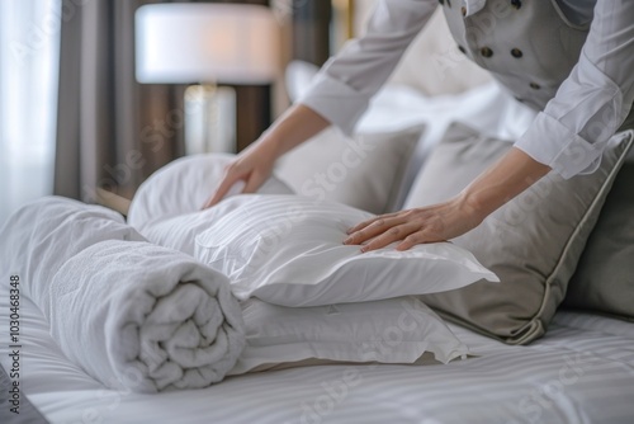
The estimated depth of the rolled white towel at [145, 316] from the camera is 53 in.
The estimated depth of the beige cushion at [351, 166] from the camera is 87 in.
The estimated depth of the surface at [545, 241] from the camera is 66 in.
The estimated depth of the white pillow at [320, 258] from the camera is 57 in.
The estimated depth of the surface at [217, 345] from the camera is 54 in.
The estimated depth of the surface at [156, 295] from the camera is 53 in.
